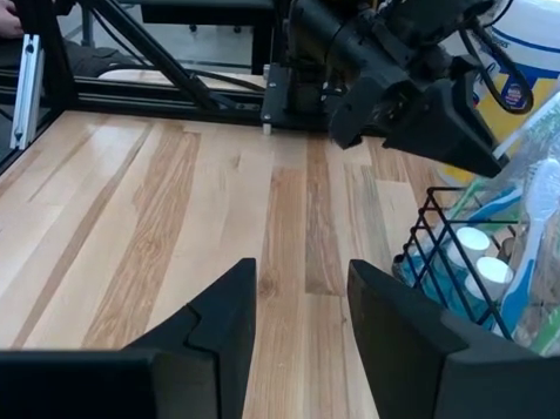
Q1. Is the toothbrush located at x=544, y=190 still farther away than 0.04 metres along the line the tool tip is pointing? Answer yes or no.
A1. yes

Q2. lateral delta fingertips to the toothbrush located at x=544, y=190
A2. right: 0.131 metres

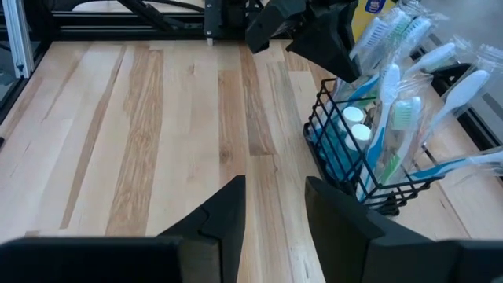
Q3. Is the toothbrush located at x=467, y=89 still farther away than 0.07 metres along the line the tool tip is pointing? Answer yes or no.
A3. yes

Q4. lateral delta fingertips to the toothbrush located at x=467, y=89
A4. right: 0.153 metres

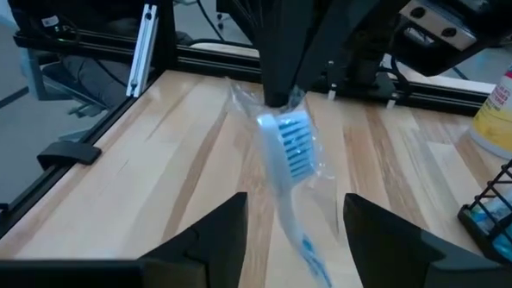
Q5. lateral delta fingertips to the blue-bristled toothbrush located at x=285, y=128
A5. left: 0.005 metres

